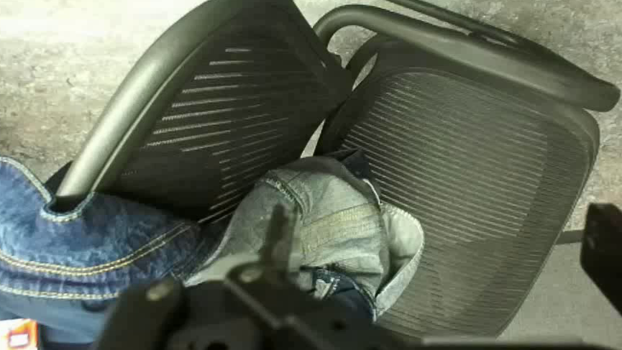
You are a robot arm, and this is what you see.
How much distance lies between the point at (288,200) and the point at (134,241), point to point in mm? Approx. 184 mm.
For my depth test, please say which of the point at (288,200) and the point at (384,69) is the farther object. The point at (384,69).
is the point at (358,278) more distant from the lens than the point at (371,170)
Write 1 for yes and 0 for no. 0
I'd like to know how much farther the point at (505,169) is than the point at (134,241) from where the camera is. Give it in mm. Approx. 504 mm.
